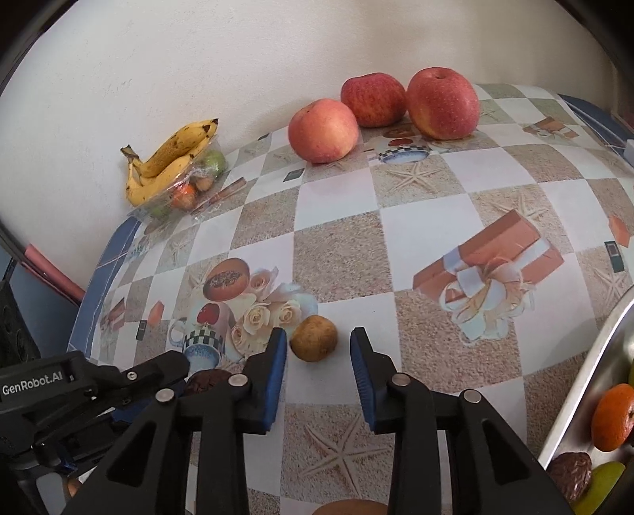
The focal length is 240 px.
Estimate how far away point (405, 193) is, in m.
0.162
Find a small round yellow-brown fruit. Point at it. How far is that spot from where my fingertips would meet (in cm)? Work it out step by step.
Where the fingertips would meet: at (318, 339), depth ≈ 12.9 cm
Small round yellow-brown fruit: at (313, 340), depth ≈ 12.0 cm
Ahead = object depth - fingertip depth = 12.0 - 12.9 = -0.9 cm
Right of the fingertips ≈ -0.2 cm
Down from the fingertips ≈ -0.2 cm
Straight-line distance = √(ahead² + right² + down²) = √((-0.9)² + (-0.2)² + (-0.2)²) = 0.9 cm
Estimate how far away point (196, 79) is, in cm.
26.1
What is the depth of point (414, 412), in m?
0.053
